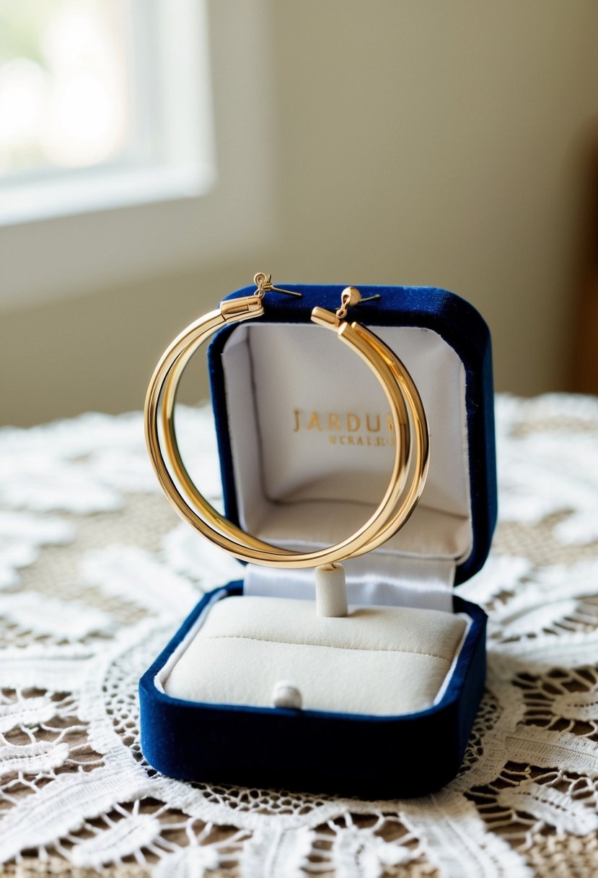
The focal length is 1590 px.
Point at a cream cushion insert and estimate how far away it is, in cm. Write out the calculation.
Location: (316, 657)
Edge pixels: (174, 657), (455, 657)
Span in pixels = 455 - 174 = 281 px
Actual span ~ 5.4 cm
Distance = focal length * actual span / span in pixels = 1590 * 5.4 / 281 = 30.6 cm
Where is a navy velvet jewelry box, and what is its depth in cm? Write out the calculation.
Location: (392, 586)
Edge pixels: (297, 787), (385, 288)
Span in pixels = sqrt((385 - 297)**2 + (787 - 288)**2) = 507 px
Actual span ~ 10.1 cm
Distance = focal length * actual span / span in pixels = 1590 * 10.1 / 507 = 31.7 cm
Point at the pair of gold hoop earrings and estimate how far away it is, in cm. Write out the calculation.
Location: (399, 414)
Edge pixels: (147, 403), (426, 464)
Span in pixels = sqrt((426 - 147)**2 + (464 - 403)**2) = 286 px
Actual span ~ 5.7 cm
Distance = focal length * actual span / span in pixels = 1590 * 5.7 / 286 = 31.7 cm
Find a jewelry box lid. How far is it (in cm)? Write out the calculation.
Location: (340, 425)
Edge pixels: (210, 375), (495, 464)
Span in pixels = sqrt((495 - 210)**2 + (464 - 375)**2) = 299 px
Actual span ~ 6.4 cm
Distance = focal length * actual span / span in pixels = 1590 * 6.4 / 299 = 34.0 cm
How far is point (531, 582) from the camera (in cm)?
38.0
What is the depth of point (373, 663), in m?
0.302
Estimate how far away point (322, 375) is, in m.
0.342
